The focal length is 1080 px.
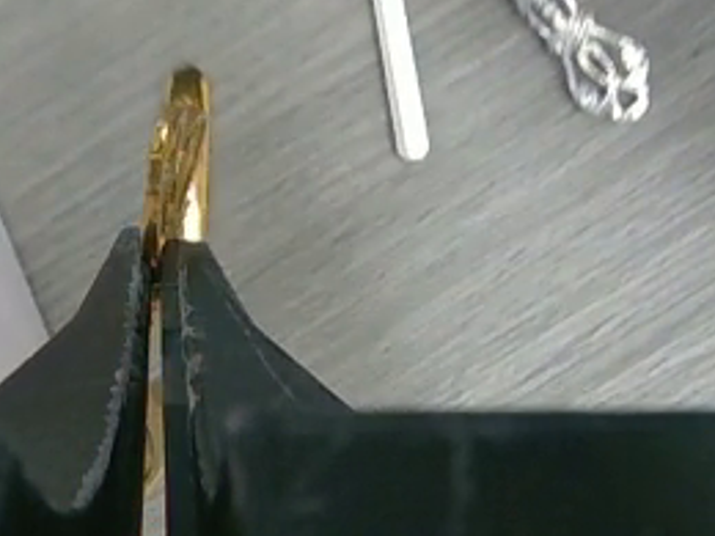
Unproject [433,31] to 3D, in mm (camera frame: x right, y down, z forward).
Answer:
(20, -62, 284)

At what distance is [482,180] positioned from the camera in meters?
0.286

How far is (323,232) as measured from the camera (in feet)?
0.929

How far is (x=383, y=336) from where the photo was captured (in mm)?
285

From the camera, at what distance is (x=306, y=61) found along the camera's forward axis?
0.282m

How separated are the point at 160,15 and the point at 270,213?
2.38 inches

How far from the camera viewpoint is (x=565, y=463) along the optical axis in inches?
1.44

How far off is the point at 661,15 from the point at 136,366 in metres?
0.226

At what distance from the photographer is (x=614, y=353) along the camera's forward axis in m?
0.289

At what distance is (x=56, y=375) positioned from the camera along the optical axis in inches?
3.73

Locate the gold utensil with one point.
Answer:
[182,141]

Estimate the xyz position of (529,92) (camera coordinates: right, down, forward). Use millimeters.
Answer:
(44, -46, 286)

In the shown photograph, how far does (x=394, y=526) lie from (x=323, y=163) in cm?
25.1

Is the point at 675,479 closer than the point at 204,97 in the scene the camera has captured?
Yes

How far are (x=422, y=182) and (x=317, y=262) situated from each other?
0.111ft

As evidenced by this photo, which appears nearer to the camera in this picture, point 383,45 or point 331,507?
point 331,507

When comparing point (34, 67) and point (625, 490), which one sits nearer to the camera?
point (625, 490)

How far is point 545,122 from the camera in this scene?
28.7cm
